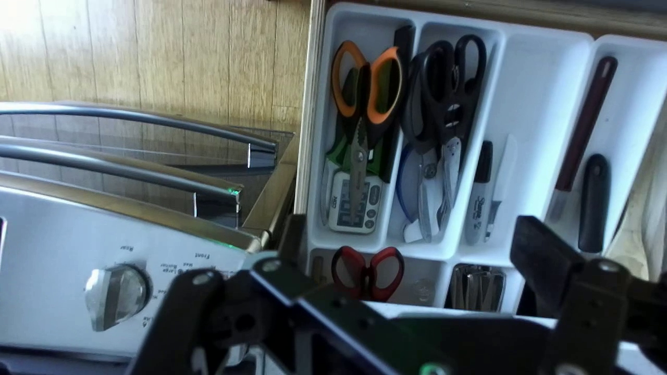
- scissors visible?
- Yes.
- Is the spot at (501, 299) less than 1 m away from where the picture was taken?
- Yes.
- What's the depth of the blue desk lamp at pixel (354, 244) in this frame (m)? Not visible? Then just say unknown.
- unknown
